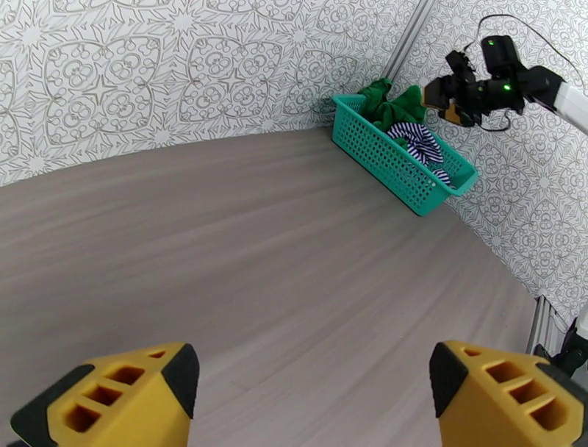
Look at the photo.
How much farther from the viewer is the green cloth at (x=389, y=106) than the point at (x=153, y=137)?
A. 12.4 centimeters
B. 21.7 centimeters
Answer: B. 21.7 centimeters
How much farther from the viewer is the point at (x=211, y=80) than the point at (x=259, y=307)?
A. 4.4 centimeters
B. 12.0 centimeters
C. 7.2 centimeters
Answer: B. 12.0 centimeters
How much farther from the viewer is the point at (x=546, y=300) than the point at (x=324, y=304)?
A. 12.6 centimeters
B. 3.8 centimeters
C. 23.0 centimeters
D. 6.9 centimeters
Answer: C. 23.0 centimeters
